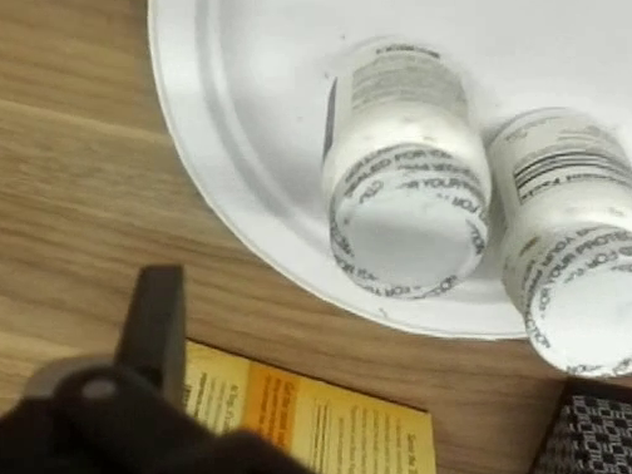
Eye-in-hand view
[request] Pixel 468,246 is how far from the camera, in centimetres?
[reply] Close to 22.9 centimetres.
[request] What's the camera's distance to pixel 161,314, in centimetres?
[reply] Its depth is about 13.5 centimetres.
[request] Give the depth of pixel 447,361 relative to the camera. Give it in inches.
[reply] 14.4 inches, roughly.
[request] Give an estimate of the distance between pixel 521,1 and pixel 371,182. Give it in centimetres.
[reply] Approximately 9.7 centimetres.
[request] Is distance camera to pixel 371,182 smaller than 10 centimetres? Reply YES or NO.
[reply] NO.
